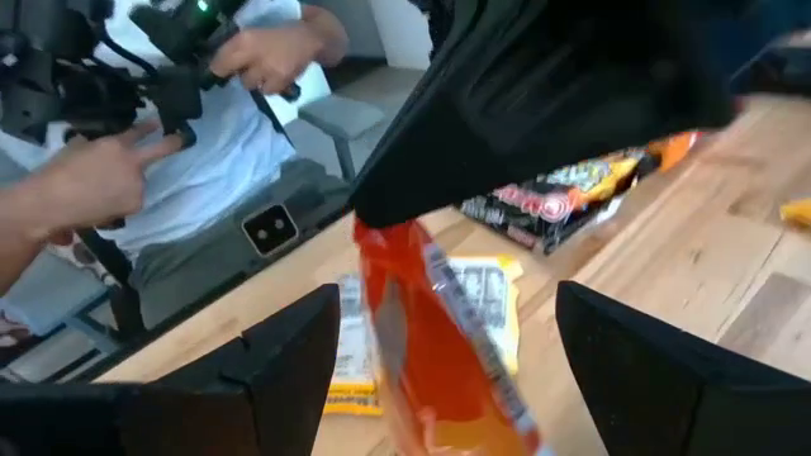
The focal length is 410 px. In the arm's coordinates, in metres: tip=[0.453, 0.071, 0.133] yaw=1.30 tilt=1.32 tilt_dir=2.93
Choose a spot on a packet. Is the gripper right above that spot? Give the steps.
Packet: at (488, 274)
Going straight down, the gripper lands: below the picture
Error right in the picture ≈ 0.013 m
Error up in the picture ≈ 0.130 m
Picture right, in the arm's axes = (cos(yaw), sin(yaw)) = (cos(1.30), sin(1.30)) = (0.267, 0.964)
Picture up, in the arm's axes = (-sin(yaw), cos(yaw)) = (-0.964, 0.267)
Move = error right × picture right + error up × picture up = 0.013 × (0.267, 0.964) + 0.130 × (-0.964, 0.267) = (-0.122, 0.047) m
Goal = tip + move = (0.453, 0.071) + (-0.122, 0.047) = (0.331, 0.118) m
Length of the move = √((-0.122)² + 0.047²) = 0.131 m
Lined up (within 0.02 m)? 0.131 ≥ 0.02, so no
